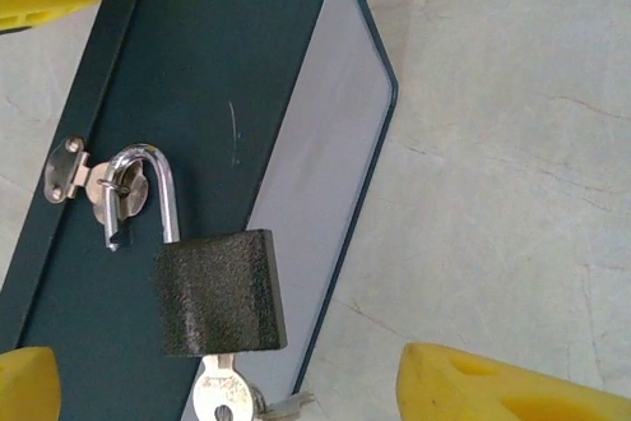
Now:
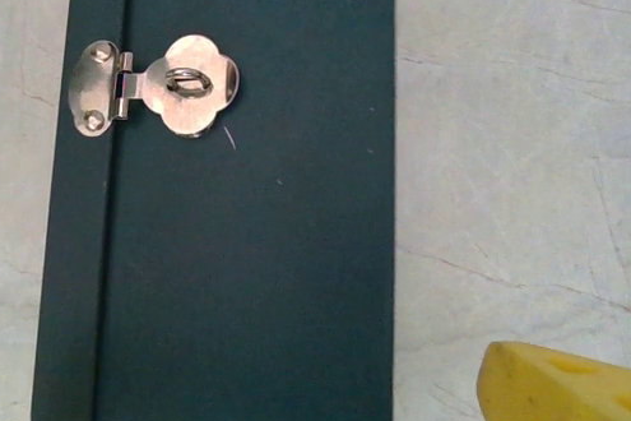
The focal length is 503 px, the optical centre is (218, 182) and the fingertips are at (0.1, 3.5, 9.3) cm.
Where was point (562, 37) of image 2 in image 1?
[565, 141]
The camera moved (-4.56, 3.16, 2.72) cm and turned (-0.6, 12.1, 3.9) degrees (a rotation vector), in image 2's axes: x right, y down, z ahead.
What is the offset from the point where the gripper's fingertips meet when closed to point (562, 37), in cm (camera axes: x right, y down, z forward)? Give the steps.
Match in image 1: (565, 141)
Lens distortion: small
With the camera's turn undone = (565, 141) rotated by (0.6, -12.1, -3.9) degrees = (423, 123)
Parallax in x = 423 - 562 = -139 px
Pixels from centre = 423 - 218 = 205 px
Depth = (focal length * move right - pixels from centre * move ahead) / parallax = (503 * (-4.56) - 205 * 2.72) / (-139) = (-2293.68 - 557.6) / (-139) = -2851.28 / (-139) = 20.5 cm
Right of the camera: about 14.2 cm
Down from the camera: about -6.0 cm
Offset = (right, down, depth) - fingertips = (14.2, -6.0, 20.5) - (0.1, 3.5, 9.3) = (14.1, -9.5, 11.2) cm
Is that point where the fingertips would close? no
